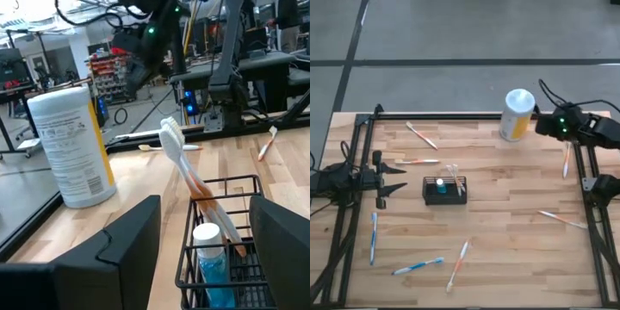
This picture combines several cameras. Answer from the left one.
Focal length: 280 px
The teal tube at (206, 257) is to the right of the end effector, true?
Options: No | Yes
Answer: Yes
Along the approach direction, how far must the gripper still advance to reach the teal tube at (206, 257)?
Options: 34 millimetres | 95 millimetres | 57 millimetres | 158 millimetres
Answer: 95 millimetres
